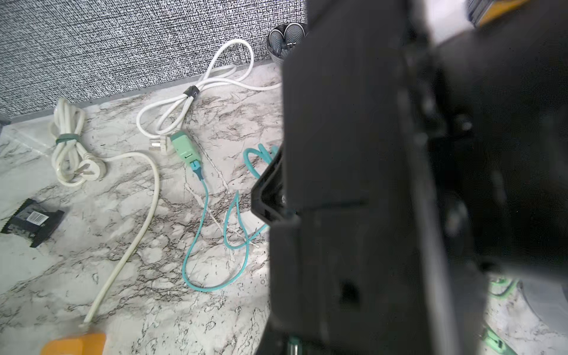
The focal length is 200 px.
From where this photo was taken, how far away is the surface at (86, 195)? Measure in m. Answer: 0.324 m
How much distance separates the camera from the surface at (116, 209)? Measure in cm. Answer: 31.6 cm
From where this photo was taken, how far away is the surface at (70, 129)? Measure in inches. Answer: 14.4 in
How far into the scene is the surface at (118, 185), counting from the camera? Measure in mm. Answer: 331 mm
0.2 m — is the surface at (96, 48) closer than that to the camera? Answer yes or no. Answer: No
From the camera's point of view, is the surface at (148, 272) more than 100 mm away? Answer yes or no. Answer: Yes
